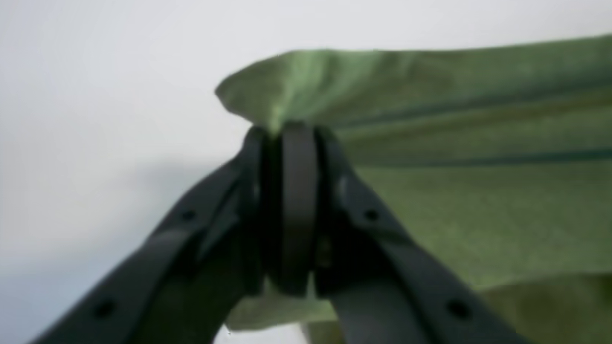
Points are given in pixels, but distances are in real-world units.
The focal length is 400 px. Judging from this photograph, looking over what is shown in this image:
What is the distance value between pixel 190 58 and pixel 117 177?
0.09 meters

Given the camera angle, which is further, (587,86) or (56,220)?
(56,220)

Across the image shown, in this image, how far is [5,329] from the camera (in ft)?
0.85

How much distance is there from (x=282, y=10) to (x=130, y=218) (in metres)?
0.15

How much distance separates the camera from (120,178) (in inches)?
9.71

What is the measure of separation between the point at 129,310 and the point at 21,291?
267 mm

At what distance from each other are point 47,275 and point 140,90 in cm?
13.6

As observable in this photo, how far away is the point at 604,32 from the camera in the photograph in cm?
18.2

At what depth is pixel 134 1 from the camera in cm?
26.0

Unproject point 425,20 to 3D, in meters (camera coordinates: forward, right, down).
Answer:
(0.210, 0.060, -0.077)

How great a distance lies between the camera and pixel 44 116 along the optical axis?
0.27 meters

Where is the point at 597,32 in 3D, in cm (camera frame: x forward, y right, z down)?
(18.3, 12.7, -6.1)

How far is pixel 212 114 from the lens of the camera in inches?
9.35

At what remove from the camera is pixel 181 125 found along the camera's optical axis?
241 millimetres

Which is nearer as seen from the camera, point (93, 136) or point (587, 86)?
point (587, 86)

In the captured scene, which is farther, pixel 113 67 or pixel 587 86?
pixel 113 67

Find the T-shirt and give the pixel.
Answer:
(545, 201)

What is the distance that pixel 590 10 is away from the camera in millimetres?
185
